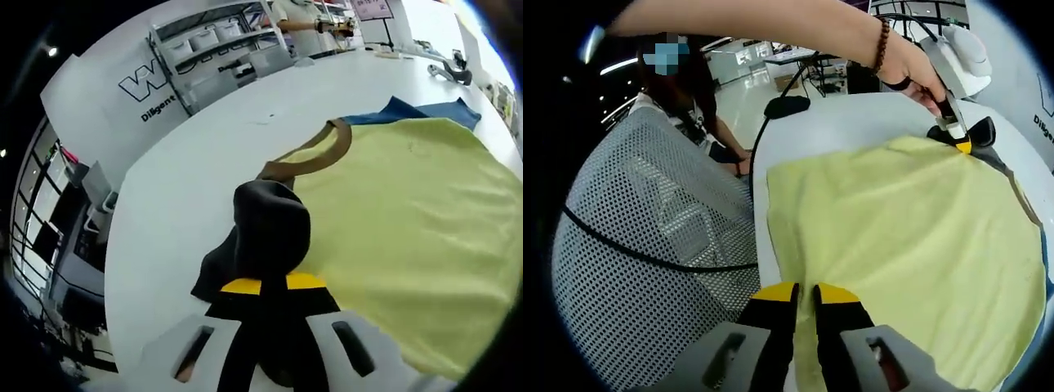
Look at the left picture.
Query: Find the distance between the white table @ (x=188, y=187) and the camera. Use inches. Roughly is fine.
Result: 11
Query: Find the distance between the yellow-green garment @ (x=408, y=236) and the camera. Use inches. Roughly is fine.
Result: 4
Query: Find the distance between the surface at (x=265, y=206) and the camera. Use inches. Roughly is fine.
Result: 3
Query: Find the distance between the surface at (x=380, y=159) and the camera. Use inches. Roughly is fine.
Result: 6
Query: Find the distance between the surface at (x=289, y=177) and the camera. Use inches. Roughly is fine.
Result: 8
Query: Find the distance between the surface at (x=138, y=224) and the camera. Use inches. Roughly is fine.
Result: 11
